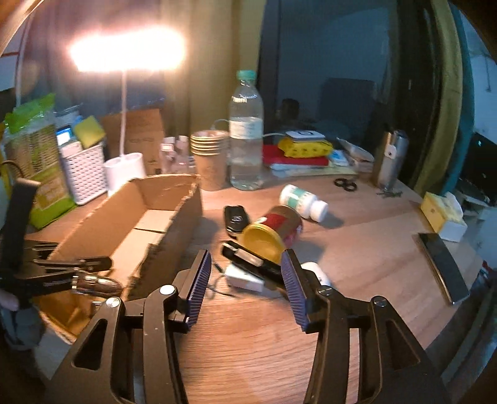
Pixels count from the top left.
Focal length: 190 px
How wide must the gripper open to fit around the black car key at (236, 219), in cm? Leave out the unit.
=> 3.7
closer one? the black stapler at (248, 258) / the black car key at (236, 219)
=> black stapler
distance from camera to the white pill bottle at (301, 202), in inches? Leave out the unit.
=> 11.5
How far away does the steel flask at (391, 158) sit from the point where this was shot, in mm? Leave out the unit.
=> 344
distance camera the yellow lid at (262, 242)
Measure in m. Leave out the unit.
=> 0.216
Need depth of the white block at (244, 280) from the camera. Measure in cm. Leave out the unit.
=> 18.8
